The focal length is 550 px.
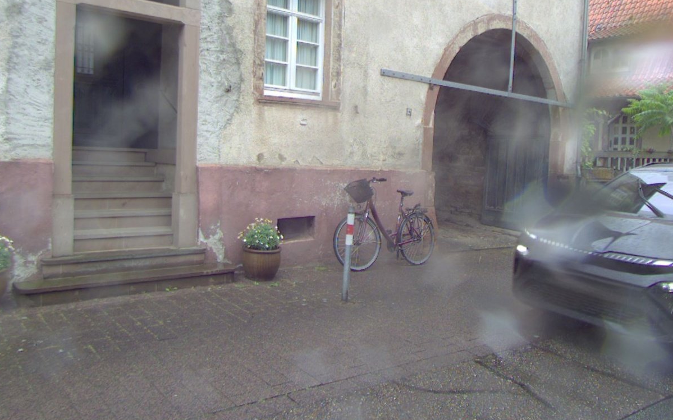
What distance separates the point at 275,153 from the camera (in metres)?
6.81

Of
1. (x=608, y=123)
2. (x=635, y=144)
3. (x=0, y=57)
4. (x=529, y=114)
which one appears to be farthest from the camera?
(x=608, y=123)

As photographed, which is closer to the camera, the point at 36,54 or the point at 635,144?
the point at 36,54

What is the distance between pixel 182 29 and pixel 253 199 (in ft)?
6.72

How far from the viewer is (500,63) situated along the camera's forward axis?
38.7ft

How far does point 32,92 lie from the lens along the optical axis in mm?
5042

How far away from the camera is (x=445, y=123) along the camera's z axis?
43.0ft

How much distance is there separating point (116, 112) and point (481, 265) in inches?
213

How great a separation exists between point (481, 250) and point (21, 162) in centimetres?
676

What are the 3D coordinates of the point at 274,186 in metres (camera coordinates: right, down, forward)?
(-0.77, -0.28, 6.75)

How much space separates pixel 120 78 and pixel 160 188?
1751 mm

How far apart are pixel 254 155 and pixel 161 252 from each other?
155 cm

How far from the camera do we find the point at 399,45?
7.99 metres

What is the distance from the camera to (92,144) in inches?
275

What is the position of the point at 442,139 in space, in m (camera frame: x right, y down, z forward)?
(2.52, -1.62, 13.23)

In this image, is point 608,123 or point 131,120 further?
point 608,123

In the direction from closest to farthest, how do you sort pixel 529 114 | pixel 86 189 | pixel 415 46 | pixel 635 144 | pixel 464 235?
1. pixel 86 189
2. pixel 415 46
3. pixel 464 235
4. pixel 529 114
5. pixel 635 144

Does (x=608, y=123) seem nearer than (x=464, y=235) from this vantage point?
No

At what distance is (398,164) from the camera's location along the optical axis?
8129mm

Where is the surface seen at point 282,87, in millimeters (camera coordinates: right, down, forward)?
(-694, -1506, 6986)

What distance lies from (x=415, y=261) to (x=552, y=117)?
5.01 meters

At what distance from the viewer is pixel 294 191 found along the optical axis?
6999 mm

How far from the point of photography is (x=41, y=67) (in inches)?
200
